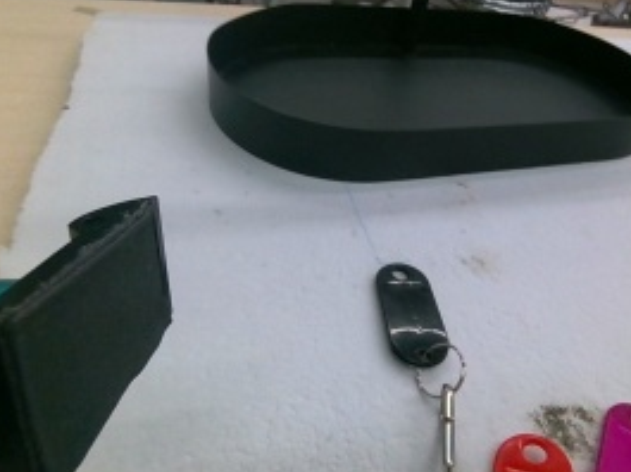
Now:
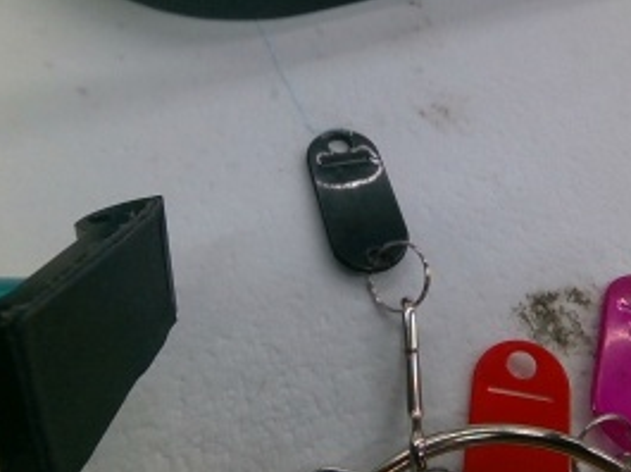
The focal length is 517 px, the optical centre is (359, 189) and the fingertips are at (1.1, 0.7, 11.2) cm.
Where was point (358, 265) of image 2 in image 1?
[410, 359]
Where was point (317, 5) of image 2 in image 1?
[390, 177]
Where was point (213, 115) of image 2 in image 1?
[308, 241]
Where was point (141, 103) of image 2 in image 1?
[258, 226]
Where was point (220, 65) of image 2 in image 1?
[316, 208]
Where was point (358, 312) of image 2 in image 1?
[406, 396]
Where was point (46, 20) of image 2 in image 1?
[197, 162]
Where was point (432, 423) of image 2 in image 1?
out of view
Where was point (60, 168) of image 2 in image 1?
[198, 261]
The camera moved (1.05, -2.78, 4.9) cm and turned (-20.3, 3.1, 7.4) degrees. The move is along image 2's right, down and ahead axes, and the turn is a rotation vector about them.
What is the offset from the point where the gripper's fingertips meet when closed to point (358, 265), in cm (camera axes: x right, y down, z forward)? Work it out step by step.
Match in image 1: (410, 359)
Lens distortion: small
Corrected for the turn = (410, 359) rotated by (20.3, -3.1, -7.4) degrees = (389, 164)
Disparity in y = 164 - 265 = -101 px
Pixels from centre = 164 - 189 = -25 px
Depth = (focal length * move down - pixels from centre * move ahead) / disparity = (517 * (-2.78) - (-25) * 4.9) / (-101) = (-1437.26 - (-122.5)) / (-101) = -1314.76 / (-101) = 13.0 cm
Right of the camera = (x - centre x) * depth / focal length = (358 - 359) * 13.0 / 517 = 0.0 cm
Down from the camera = (y - centre y) * depth / focal length = (265 - 189) * 13.0 / 517 = 1.9 cm
From the fingertips = (right, down, depth) - fingertips = (0.0, 1.9, 13.0) - (1.1, 0.7, 11.2) = (-1.1, 1.2, 1.8) cm
Between the fingers? maybe
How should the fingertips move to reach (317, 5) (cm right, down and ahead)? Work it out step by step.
Match in image 1: (390, 177)
Lens distortion: small
Corrected for the turn = (390, 177) rotated by (20.3, -3.1, -7.4) degrees = (349, -18)
Disparity in x = 349 - 317 = 32 px
Pixels from centre = 349 - 359 = -10 px
Depth = (focal length * move right - pixels from centre * move ahead) / disparity = (517 * 1.05 - (-10) * 4.9) / 32 = (542.85 - (-49)) / 32 = 591.85 / 32 = 18.5 cm
Right of the camera = (x - centre x) * depth / focal length = (317 - 359) * 18.5 / 517 = -1.5 cm
Down from the camera = (y - centre y) * depth / focal length = (5 - 189) * 18.5 / 517 = -6.6 cm
From the fingertips = (right, down, depth) - fingertips = (-1.5, -6.6, 18.5) - (1.1, 0.7, 11.2) = (-2.6, -7.3, 7.3) cm
Between the fingers? no
